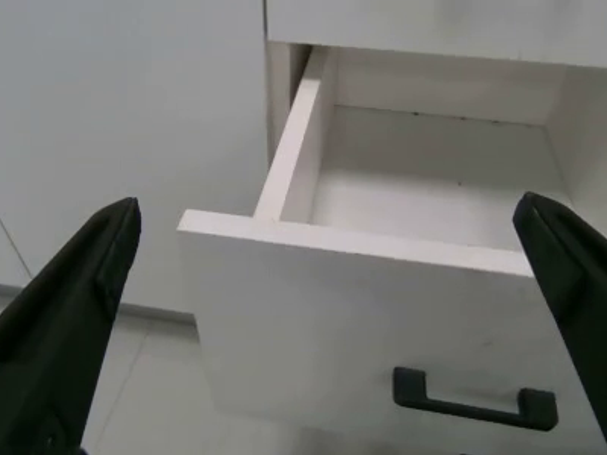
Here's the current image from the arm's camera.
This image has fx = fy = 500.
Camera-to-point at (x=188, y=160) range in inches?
Approximately 21.4 inches.
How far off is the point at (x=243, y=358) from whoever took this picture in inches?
Approximately 13.8 inches.
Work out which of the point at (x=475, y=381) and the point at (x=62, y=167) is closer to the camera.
The point at (x=475, y=381).
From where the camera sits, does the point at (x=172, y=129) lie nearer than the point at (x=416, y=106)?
Yes.
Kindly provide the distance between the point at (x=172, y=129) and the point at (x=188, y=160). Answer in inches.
Approximately 1.5 inches.
